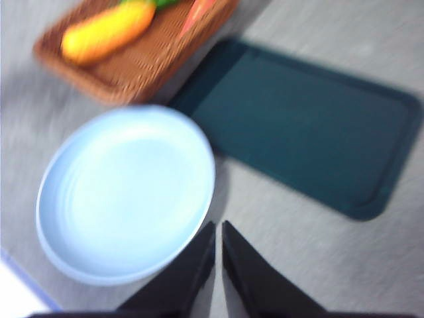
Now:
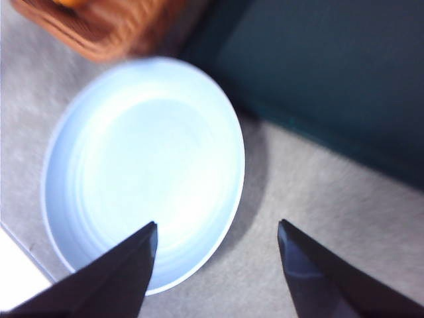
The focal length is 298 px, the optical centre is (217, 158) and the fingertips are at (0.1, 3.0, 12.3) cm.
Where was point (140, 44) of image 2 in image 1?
[139, 96]
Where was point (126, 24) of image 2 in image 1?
[130, 83]
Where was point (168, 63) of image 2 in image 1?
[160, 111]
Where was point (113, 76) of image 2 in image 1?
[114, 116]
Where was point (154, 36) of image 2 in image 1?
[149, 92]
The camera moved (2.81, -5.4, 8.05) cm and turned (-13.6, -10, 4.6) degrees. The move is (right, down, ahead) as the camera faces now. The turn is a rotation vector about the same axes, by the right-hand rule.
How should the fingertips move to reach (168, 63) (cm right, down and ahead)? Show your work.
Same point in image 1: (160, 111)
Lens distortion: small
Corrected for the turn = (160, 111) rotated by (13.6, 10, -4.6) degrees = (204, 39)
Disparity in x = 204 - 168 = 36 px
Pixels from centre = 204 - 217 = -13 px
Depth = (focal length · move right - pixels from centre · move ahead) / disparity = (298 · 2.81 - (-13) · 8.05) / 36 = (837.38 - (-104.65)) / 36 = 942.03 / 36 = 26.2 cm
Right of the camera = (x - centre x) · depth / focal length = (168 - 217) · 26.2 / 298 = -4.3 cm
Down from the camera = (y - centre y) · depth / focal length = (63 - 158) · 26.2 / 298 = -8.4 cm
Offset = (right, down, depth) - fingertips = (-4.3, -8.4, 26.2) - (0.1, 3.0, 12.3) = (-4.4, -11.4, 13.9) cm
Between the fingers? no
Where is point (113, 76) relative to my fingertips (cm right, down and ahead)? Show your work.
Same point in image 1: (114, 116)
Lens distortion: small
Corrected for the turn = (114, 116) rotated by (13.6, 10, -4.6) degrees = (159, 50)
Disparity in x = 159 - 113 = 46 px
Pixels from centre = 159 - 217 = -58 px
Depth = (focal length · move right - pixels from centre · move ahead) / disparity = (298 · 2.81 - (-58) · 8.05) / 46 = (837.38 - (-466.9)) / 46 = 1304.28 / 46 = 28.4 cm
Right of the camera = (x - centre x) · depth / focal length = (113 - 217) · 28.4 / 298 = -9.9 cm
Down from the camera = (y - centre y) · depth / focal length = (76 - 158) · 28.4 / 298 = -7.8 cm
Offset = (right, down, depth) - fingertips = (-9.9, -7.8, 28.4) - (0.1, 3.0, 12.3) = (-10.0, -10.8, 16.1) cm
Between the fingers? no
